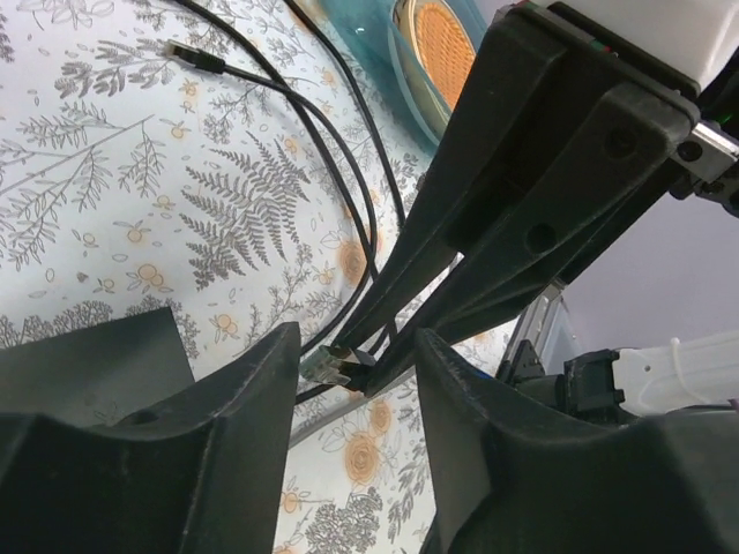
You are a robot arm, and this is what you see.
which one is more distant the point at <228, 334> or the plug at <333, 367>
point at <228, 334>
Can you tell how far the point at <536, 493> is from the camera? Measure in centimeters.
5.3
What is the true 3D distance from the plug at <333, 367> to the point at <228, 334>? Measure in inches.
7.1
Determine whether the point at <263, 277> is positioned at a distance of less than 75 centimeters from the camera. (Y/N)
Y.
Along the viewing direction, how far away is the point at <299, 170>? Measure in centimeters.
40.4
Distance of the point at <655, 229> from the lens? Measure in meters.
0.688
